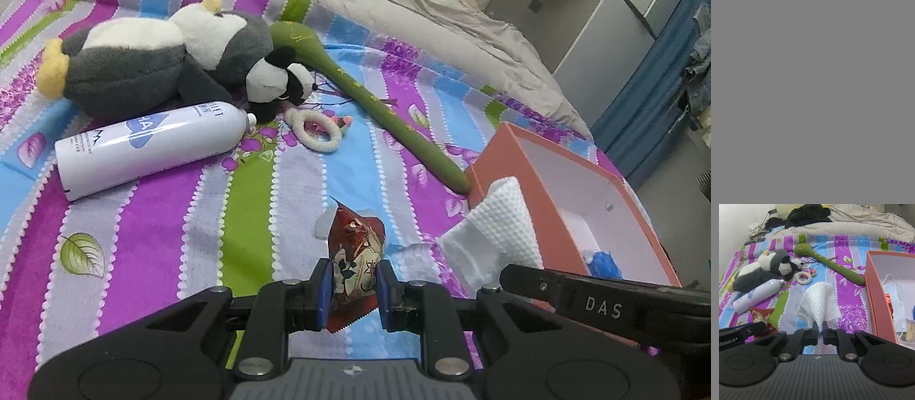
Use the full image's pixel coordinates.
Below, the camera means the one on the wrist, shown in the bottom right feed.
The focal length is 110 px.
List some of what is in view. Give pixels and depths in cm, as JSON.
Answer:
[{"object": "white cloth", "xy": [819, 302], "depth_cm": 15.0}]

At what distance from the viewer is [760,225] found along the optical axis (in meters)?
1.325

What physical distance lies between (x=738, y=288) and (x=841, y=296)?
41.6 centimetres

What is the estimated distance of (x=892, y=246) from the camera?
470 millimetres

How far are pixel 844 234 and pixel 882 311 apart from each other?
537mm

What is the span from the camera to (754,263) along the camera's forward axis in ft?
1.441

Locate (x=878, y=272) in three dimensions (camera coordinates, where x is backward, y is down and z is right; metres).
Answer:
(-0.352, -0.103, 0.220)

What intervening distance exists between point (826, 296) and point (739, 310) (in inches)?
15.15

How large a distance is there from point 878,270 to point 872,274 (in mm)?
119

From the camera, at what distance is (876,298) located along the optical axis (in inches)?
9.18

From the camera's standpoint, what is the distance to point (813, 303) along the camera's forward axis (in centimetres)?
15.1

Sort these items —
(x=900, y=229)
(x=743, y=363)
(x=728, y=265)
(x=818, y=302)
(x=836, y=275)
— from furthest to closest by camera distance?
1. (x=728, y=265)
2. (x=900, y=229)
3. (x=836, y=275)
4. (x=818, y=302)
5. (x=743, y=363)

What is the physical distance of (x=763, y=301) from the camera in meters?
0.418

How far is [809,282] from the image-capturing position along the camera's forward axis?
0.419m

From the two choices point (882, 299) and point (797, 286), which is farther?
point (797, 286)

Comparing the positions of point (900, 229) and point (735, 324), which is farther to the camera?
point (900, 229)

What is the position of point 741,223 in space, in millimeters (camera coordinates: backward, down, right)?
(-1126, -1213, -1202)

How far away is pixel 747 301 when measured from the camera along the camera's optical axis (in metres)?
0.374
